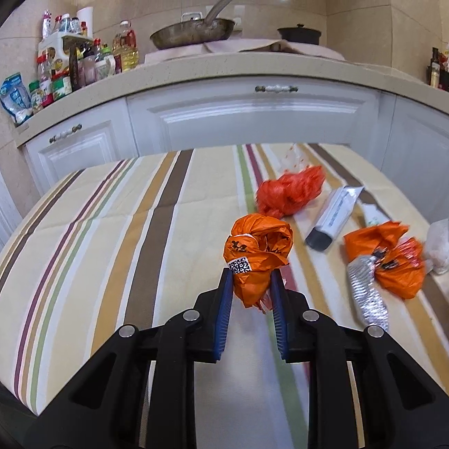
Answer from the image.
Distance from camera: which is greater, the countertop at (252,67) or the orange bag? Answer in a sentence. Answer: Between the countertop and the orange bag, the object deeper in the scene is the countertop.
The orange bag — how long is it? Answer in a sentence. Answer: The longest visible dimension of the orange bag is 51 mm.
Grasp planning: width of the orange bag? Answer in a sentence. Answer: The breadth of the orange bag is about 32 mm.
